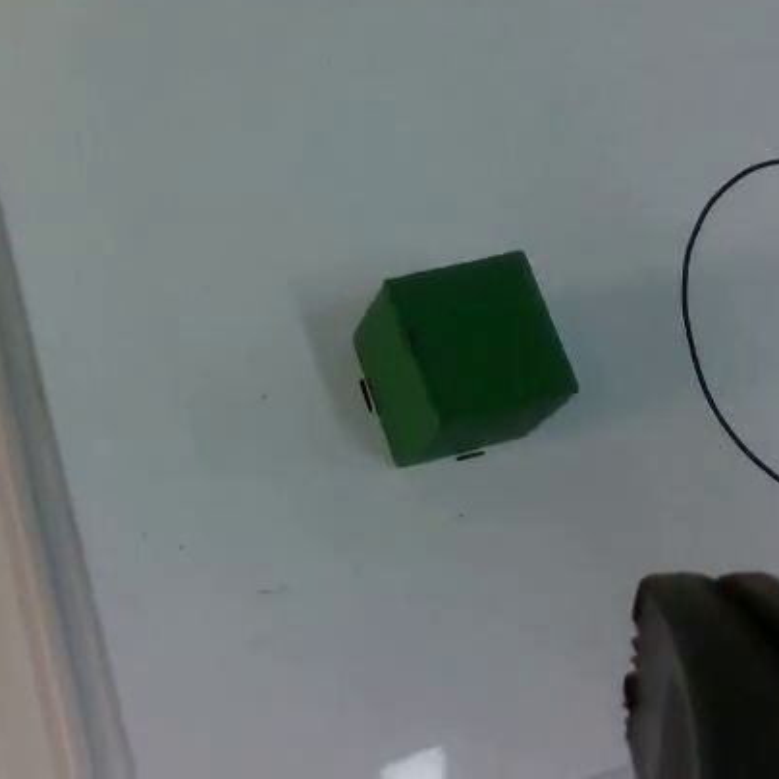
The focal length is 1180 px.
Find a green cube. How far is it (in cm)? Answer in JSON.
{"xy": [469, 357], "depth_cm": 36.3}
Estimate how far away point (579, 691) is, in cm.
38.2
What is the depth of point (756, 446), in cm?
43.0
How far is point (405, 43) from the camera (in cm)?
48.3
